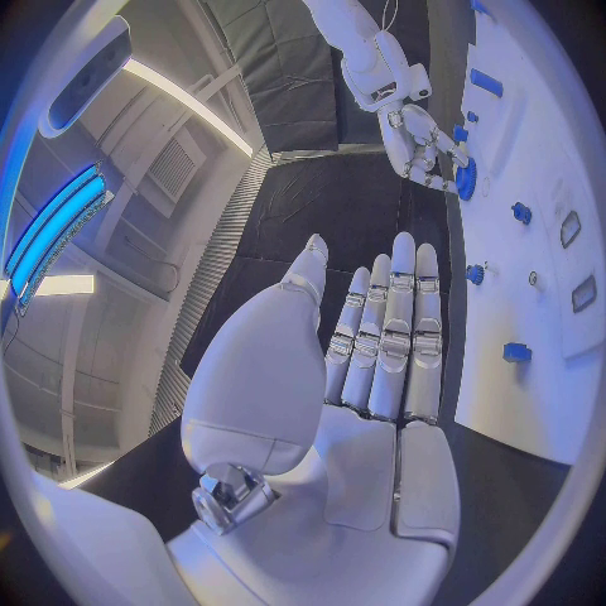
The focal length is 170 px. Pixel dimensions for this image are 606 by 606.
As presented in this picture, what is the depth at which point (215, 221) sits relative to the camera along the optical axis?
145.4 centimetres

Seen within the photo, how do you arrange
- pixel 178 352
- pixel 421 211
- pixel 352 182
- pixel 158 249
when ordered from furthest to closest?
pixel 158 249, pixel 178 352, pixel 352 182, pixel 421 211

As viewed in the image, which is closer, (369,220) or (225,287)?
(369,220)

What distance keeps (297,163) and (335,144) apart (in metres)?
0.316

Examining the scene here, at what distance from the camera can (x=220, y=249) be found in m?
1.257

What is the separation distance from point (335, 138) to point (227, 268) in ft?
3.600

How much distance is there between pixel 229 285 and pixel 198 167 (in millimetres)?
1676

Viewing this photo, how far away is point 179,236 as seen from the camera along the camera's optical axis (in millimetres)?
1580

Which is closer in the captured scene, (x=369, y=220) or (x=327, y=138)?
(x=369, y=220)

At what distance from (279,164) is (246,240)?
0.641 m

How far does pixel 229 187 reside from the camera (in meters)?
1.553

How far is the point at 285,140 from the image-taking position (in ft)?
3.644

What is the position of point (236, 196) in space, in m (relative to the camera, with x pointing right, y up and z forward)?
(-0.642, 0.828, 1.402)

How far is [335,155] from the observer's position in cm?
105.5

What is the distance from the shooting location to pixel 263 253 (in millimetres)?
1014

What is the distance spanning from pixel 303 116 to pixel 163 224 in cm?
176.9

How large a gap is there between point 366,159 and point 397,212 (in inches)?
17.72

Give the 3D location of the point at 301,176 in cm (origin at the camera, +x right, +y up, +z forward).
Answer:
(-3.1, 75.5, 110.1)

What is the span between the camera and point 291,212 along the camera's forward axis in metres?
1.020

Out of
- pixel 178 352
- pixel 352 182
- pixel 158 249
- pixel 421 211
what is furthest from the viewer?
pixel 158 249

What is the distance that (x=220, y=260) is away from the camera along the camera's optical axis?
1.211 meters

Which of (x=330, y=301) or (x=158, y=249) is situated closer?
(x=330, y=301)

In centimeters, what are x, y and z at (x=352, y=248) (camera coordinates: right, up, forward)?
(23.1, 22.9, 79.6)
